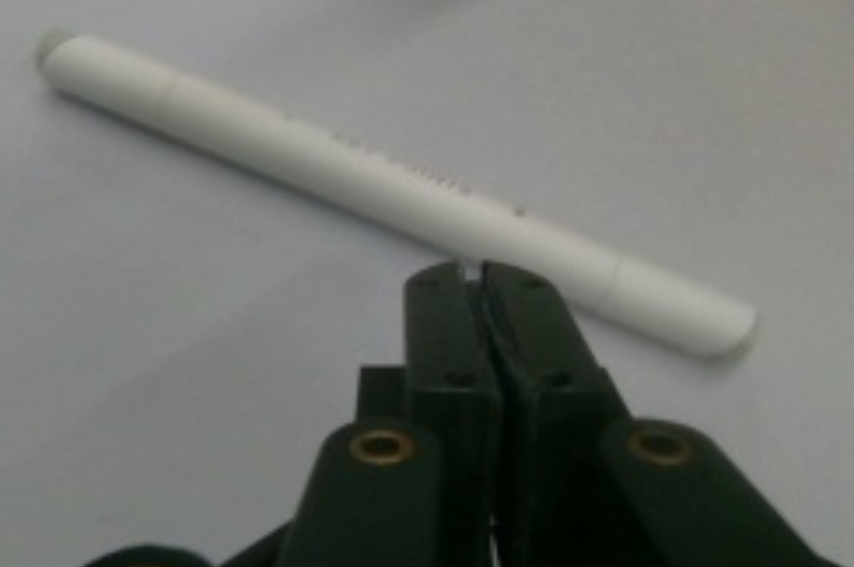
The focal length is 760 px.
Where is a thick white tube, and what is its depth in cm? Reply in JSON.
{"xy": [421, 204], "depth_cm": 14.7}
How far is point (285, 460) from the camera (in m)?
0.12
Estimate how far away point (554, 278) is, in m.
0.14
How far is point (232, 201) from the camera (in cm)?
14.9
